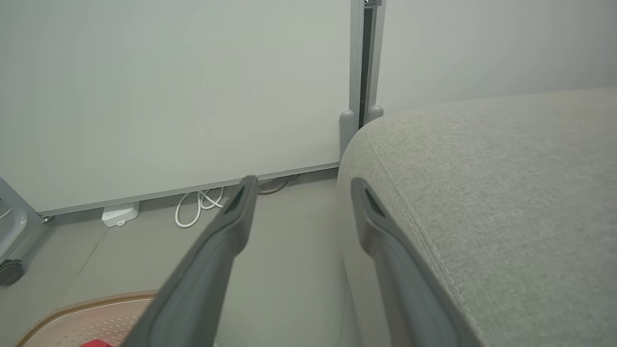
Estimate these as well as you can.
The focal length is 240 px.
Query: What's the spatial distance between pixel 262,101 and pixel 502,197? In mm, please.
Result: I'd say 498 mm.
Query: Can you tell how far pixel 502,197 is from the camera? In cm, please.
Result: It's roughly 19 cm from the lens.
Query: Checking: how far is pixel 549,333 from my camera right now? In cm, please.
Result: 12 cm or so.
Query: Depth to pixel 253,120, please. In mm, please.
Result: Looks like 588 mm.
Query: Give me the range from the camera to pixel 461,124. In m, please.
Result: Pixel 461,124 sits about 0.28 m away.
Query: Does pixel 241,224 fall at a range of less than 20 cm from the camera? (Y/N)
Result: Y.
